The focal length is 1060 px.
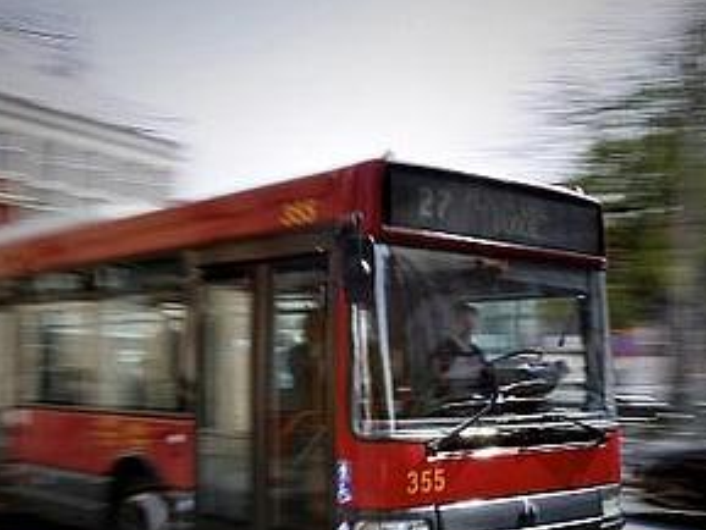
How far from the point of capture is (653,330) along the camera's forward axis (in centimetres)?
2583

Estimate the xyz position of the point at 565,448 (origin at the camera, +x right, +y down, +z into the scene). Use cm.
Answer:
(139, 119, 683)

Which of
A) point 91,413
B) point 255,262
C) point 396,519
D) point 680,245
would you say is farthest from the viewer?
point 680,245

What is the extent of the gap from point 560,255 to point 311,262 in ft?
5.72

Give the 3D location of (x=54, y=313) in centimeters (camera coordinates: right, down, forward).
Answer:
(-263, 44, 942)

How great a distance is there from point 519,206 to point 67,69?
21.2 m

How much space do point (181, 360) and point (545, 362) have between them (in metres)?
2.62

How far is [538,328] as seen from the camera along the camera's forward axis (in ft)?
22.6

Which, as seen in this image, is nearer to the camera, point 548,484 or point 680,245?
point 548,484

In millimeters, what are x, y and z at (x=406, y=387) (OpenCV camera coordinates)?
(312, 708, 6095)

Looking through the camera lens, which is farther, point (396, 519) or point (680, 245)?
point (680, 245)

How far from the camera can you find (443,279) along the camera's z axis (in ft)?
21.0

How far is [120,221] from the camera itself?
8.76m

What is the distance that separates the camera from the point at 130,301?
8364 mm

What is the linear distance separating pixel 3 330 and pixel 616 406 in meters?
5.98

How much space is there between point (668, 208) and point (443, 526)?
1744 centimetres

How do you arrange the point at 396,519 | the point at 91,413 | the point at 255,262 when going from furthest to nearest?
the point at 91,413
the point at 255,262
the point at 396,519

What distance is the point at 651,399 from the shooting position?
22.1 metres

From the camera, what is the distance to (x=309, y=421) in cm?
653

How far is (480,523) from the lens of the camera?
6.24 m

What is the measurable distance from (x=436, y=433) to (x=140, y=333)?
9.75ft

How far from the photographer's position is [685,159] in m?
20.8

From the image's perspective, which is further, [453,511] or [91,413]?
[91,413]
